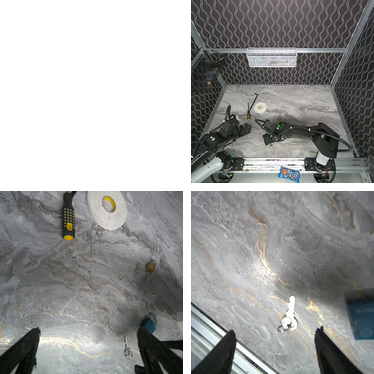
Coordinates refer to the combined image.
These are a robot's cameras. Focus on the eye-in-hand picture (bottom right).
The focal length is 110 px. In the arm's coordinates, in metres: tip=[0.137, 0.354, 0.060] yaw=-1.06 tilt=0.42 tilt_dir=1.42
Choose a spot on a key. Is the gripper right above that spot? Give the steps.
Key: at (290, 313)
Spot straight below the gripper: (288, 306)
Offset right in the image ≈ 0.003 m
Offset up in the image ≈ -0.009 m
Image right, in the arm's axes = (cos(yaw), sin(yaw)) = (cos(-1.06), sin(-1.06)) = (0.489, -0.872)
Image up, in the arm's axes = (-sin(yaw), cos(yaw)) = (0.872, 0.489)
Move = offset right × image right + offset up × image up = 0.003 × (0.489, -0.872) + (-0.009) × (0.872, 0.489) = (-0.006, -0.007) m
Goal = tip + move = (0.137, 0.354) + (-0.006, -0.007) = (0.131, 0.347) m
Distance to move = √((-0.006)² + (-0.007)²) = 0.009 m
Lined up (within 0.02 m)? 0.009 < 0.02, so yes
